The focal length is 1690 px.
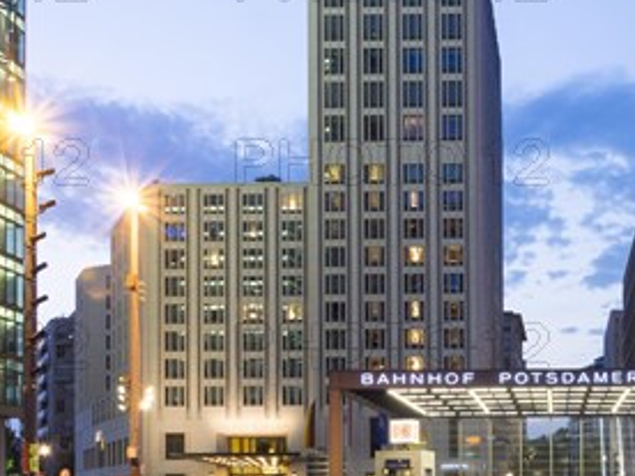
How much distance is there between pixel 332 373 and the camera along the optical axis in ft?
234

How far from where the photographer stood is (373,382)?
70161 millimetres

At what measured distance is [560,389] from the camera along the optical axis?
7429cm

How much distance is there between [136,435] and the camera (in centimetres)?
6524

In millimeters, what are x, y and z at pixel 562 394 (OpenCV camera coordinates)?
(11245, 7205, 77195)

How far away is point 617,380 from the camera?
71.2m

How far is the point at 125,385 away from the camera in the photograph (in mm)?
70267

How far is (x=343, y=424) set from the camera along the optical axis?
76045 millimetres

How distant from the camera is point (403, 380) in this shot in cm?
7024

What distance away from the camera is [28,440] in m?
58.1
